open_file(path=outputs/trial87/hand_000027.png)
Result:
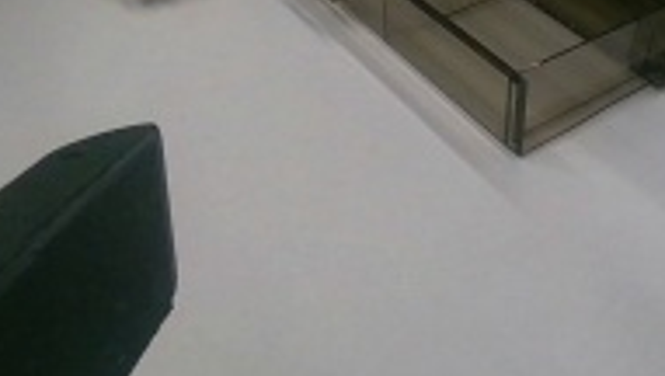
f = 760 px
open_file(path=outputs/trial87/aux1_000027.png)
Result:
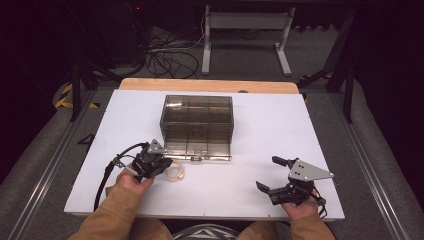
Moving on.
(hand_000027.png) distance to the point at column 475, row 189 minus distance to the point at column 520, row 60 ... -4 centimetres
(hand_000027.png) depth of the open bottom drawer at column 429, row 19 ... 25 centimetres
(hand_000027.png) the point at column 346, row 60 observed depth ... 28 centimetres
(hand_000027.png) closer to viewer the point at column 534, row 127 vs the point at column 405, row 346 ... The point at column 405, row 346
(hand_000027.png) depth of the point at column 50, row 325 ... 7 centimetres
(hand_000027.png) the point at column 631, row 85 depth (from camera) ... 25 centimetres
